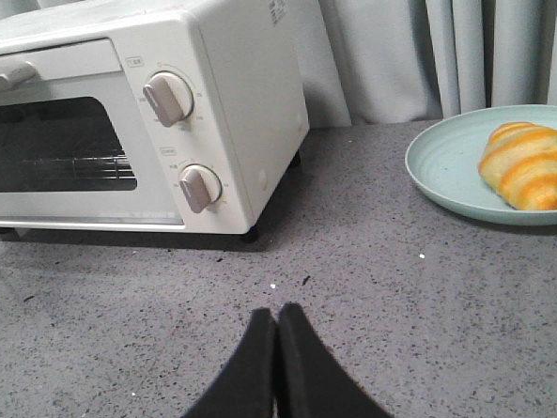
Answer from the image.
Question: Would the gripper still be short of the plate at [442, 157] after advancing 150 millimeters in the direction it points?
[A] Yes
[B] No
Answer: A

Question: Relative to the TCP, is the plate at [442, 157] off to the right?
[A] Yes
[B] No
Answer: A

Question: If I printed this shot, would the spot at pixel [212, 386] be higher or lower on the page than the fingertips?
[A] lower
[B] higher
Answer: A

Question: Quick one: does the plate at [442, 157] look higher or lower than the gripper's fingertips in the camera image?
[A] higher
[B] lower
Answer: A

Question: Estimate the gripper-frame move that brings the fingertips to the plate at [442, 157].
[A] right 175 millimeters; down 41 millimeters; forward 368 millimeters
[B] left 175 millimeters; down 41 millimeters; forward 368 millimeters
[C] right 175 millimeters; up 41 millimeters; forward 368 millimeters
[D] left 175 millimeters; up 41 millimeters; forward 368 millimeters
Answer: A

